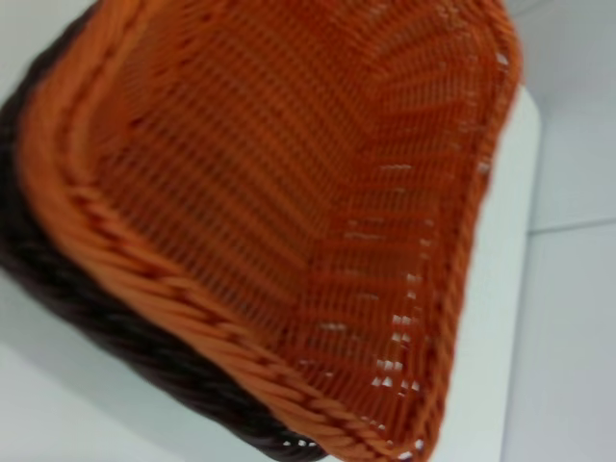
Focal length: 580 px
The surface at (109, 175) to the surface at (563, 287), how far (m)? Reply in plain English.
From the surface at (109, 175) to the surface at (563, 287) it is 0.488 m.
For my depth test, please say which of the surface at (76, 436) and the surface at (529, 277) is the farther object. Reply in plain English.
Of the pair the surface at (76, 436) and the surface at (529, 277), the one farther out is the surface at (529, 277).
Range to the surface at (506, 280) (m)? Reply in plain English.
The range from the camera to the surface at (506, 280) is 0.620 m.
How far is it from the surface at (76, 436) over to the surface at (506, 280) (m)? Reply in plain English.
The real-world distance between the surface at (76, 436) and the surface at (506, 280) is approximately 0.464 m.
